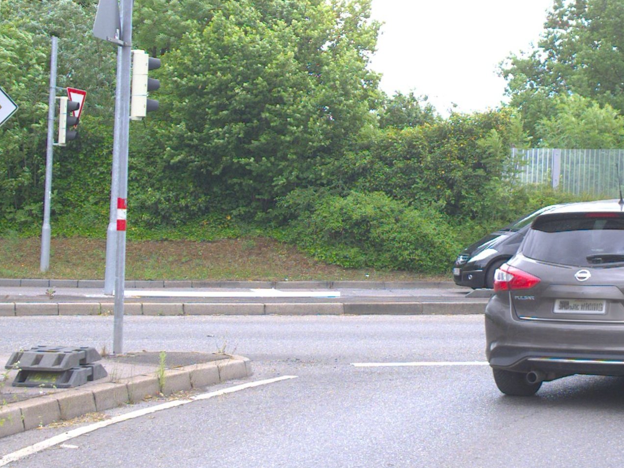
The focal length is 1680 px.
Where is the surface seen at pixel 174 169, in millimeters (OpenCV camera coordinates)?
(-2709, -1260, 33170)

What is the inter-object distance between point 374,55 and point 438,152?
310 centimetres

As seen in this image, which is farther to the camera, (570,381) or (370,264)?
(370,264)

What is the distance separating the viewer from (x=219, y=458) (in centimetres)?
977

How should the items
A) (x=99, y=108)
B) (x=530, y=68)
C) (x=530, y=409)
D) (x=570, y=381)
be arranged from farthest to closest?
(x=530, y=68)
(x=99, y=108)
(x=530, y=409)
(x=570, y=381)

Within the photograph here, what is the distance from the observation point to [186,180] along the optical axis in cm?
3316

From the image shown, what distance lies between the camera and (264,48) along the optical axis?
31.8 metres

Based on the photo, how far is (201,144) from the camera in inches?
1294

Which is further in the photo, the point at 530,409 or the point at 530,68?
the point at 530,68

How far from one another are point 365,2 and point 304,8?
1.32m

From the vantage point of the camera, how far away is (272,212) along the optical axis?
109 ft

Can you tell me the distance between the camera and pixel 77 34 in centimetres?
3479

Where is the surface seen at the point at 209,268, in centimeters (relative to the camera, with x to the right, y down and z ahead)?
(-191, 63, 3124)

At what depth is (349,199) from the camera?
32.0m

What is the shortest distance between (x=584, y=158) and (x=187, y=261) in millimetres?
9040

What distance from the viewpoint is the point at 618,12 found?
59.8m

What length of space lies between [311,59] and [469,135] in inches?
149

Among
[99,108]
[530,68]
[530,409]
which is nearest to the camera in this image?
[530,409]

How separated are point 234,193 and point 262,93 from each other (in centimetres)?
239

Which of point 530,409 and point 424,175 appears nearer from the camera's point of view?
point 530,409

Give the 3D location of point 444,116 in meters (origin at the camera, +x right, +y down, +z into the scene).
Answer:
(2.72, -2.40, 34.43)

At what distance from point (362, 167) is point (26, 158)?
647cm

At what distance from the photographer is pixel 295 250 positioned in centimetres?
3196
